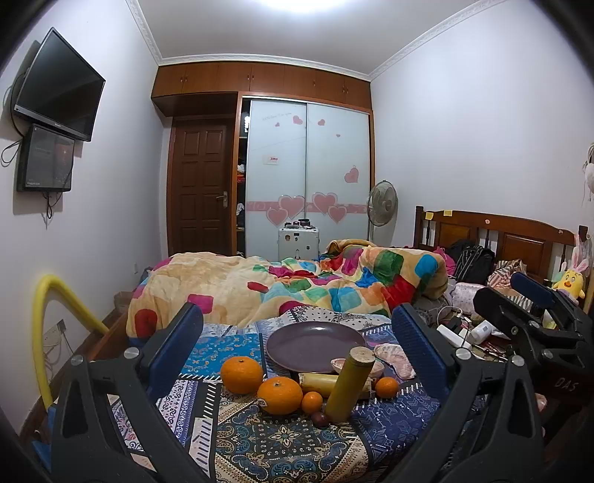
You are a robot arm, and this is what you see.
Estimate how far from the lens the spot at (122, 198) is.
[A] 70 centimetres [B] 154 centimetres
B
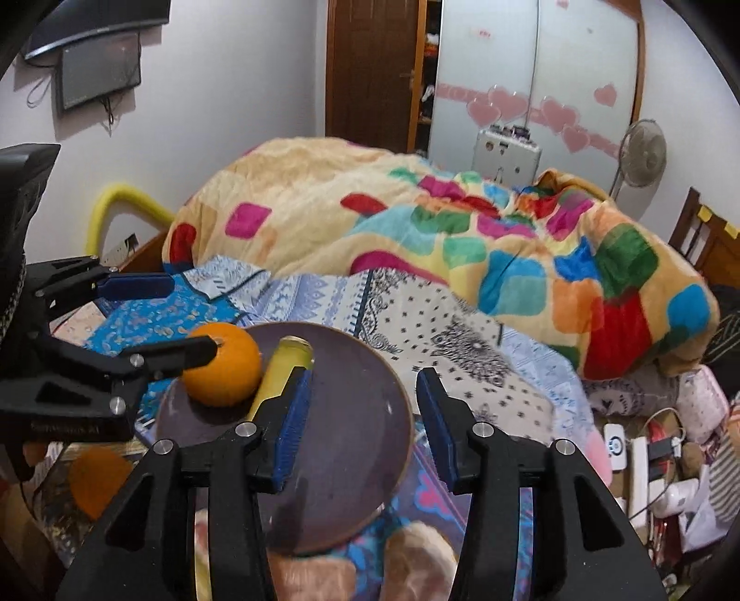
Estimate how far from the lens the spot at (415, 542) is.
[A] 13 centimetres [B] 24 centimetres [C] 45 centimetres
A
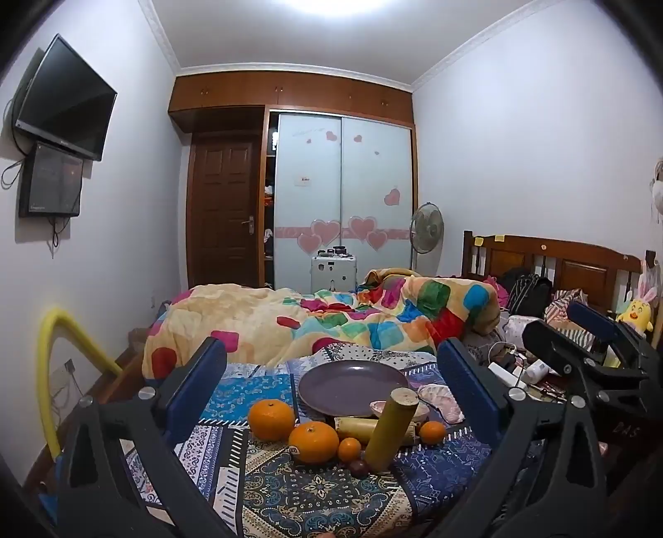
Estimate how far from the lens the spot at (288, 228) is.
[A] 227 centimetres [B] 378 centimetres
A
